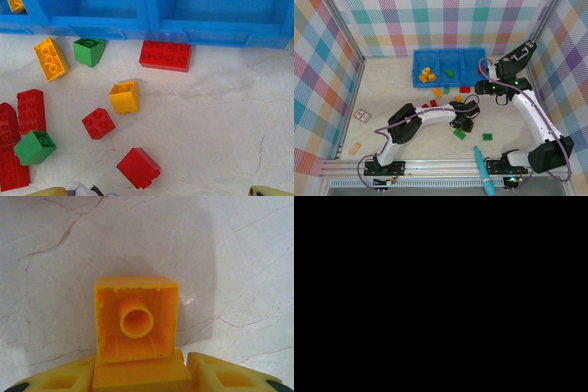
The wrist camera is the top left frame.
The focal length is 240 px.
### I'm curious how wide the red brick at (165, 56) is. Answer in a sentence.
The real-world width of the red brick at (165, 56) is close to 1.4 in.

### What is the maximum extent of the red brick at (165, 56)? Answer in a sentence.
At full length, the red brick at (165, 56) measures close to 2.5 in.

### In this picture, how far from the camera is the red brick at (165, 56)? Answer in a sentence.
The distance between the camera and the red brick at (165, 56) comes out to 12.2 in.

